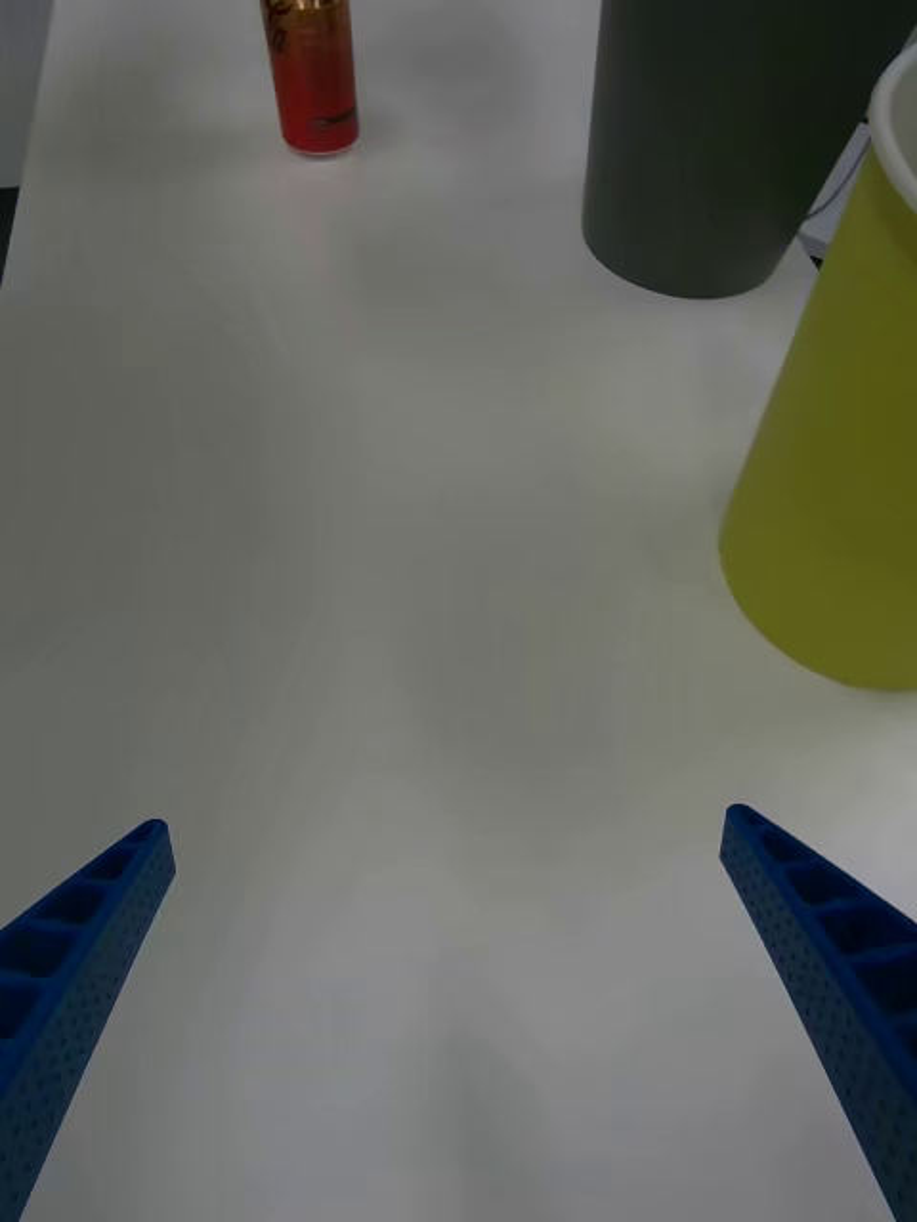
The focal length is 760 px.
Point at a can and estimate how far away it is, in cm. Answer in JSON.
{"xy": [318, 77], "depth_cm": 55.0}
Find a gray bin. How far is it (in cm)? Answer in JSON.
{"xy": [705, 155], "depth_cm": 45.4}
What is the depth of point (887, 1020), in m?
0.10
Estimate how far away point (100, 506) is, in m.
0.41
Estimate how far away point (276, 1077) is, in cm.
28.8
